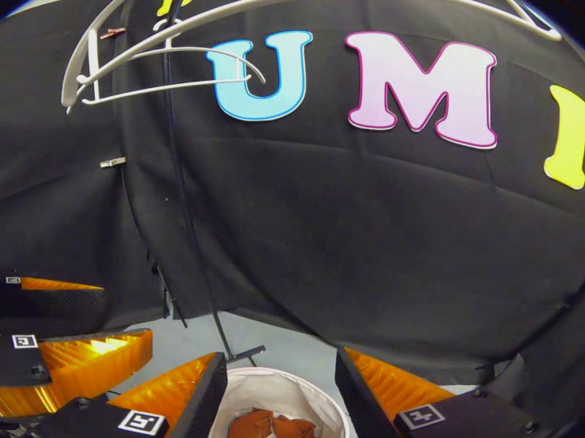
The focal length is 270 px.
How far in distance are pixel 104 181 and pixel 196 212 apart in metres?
0.411

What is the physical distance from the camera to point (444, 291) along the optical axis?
0.643 m

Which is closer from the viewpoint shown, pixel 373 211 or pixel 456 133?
pixel 456 133

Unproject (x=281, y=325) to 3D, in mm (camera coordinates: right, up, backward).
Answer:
(-44, -540, -1069)

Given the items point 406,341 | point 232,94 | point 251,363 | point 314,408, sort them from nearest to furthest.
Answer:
point 314,408
point 232,94
point 406,341
point 251,363

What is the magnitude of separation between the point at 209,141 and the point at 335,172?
1.342 ft

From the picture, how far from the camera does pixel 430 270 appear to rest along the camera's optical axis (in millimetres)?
640

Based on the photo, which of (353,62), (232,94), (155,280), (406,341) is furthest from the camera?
(155,280)

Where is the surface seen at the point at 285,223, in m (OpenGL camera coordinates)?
(-0.021, -0.014, -0.786)

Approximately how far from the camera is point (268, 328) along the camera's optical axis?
1076 mm

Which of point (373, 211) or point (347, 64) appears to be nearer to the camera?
point (347, 64)

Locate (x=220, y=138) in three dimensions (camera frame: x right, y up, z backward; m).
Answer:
(-0.216, 0.285, -0.741)

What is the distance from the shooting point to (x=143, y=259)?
1.017 metres

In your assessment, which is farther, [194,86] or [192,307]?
[192,307]

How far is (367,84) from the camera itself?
0.518m

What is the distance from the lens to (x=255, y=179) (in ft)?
2.500

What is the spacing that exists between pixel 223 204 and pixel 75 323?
1136 mm

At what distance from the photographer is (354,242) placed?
71.4 centimetres

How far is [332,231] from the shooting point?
728mm

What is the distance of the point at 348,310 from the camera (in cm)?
82.8

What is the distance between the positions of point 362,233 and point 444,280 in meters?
0.291

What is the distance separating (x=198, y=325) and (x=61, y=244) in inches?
30.81

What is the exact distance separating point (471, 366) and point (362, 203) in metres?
0.910
